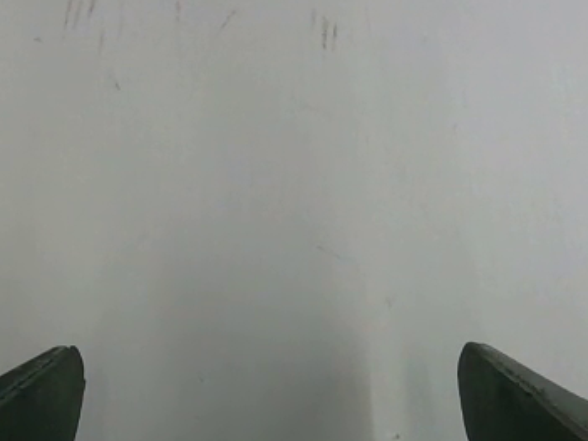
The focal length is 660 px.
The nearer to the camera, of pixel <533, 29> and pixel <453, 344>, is pixel <453, 344>.
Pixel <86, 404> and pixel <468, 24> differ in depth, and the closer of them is pixel <86, 404>.
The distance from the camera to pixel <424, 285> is 0.202 metres.
